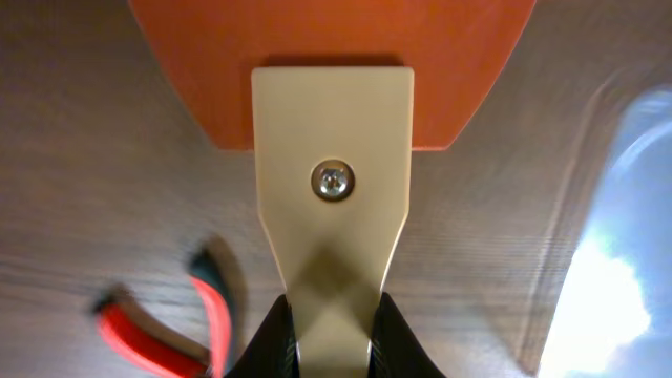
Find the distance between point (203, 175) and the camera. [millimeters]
170 mm from the camera.

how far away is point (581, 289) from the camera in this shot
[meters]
0.174 m from the camera.

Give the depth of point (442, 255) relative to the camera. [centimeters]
That's 17.3 cm.

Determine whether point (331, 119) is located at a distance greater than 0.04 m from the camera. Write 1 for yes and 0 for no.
1

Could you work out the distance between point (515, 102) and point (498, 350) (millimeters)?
They're about 132 mm apart.

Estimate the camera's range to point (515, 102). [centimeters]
Maybe 15.2 cm.

